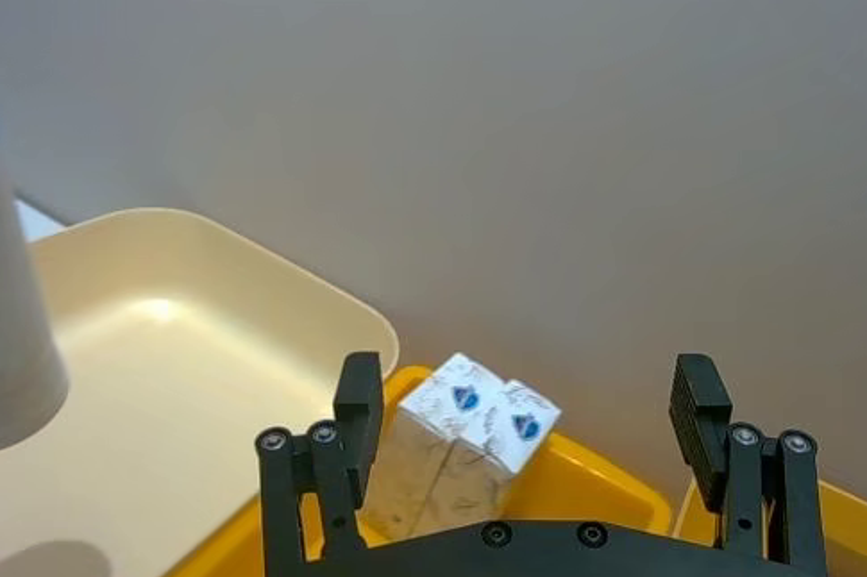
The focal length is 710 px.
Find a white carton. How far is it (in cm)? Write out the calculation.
Pixel: (496, 445)
Endpoints: (453, 450), (511, 485)
Span in pixels = √((511 − 453)² + (485 − 450)²) = 68 px
Actual span ≈ 3.4 cm
Depth = focal length × actual span / span in pixels = 710 × 3.4 / 68 = 35.5 cm
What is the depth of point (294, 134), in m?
0.460
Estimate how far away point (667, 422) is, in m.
0.405
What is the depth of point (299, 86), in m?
0.443
